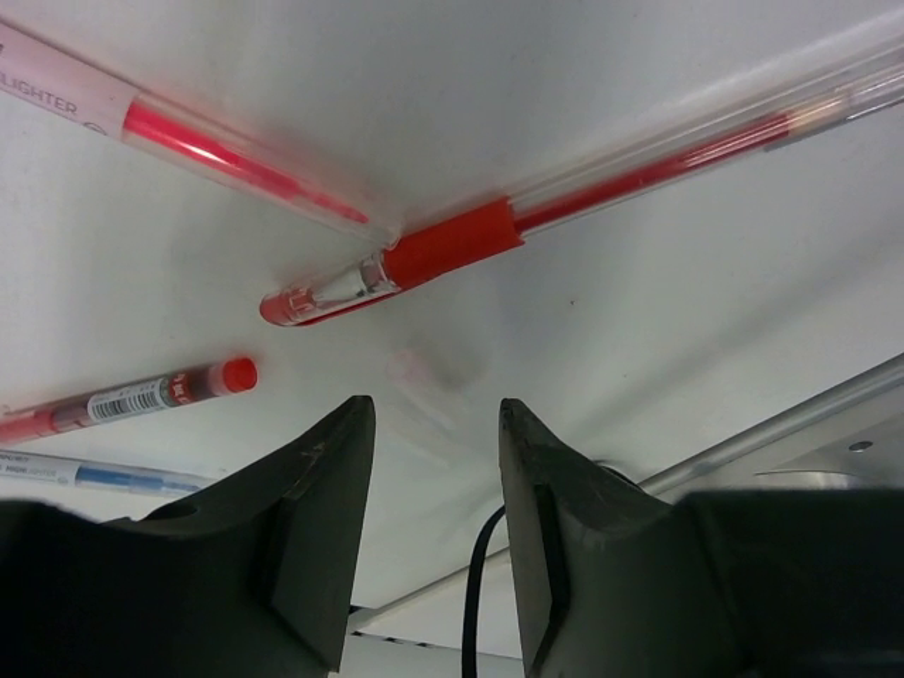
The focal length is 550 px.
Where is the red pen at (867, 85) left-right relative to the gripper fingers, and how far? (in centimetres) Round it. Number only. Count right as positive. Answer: +7
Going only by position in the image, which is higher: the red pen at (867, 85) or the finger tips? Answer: the red pen at (867, 85)
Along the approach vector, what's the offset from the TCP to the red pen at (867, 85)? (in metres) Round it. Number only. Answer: 0.01
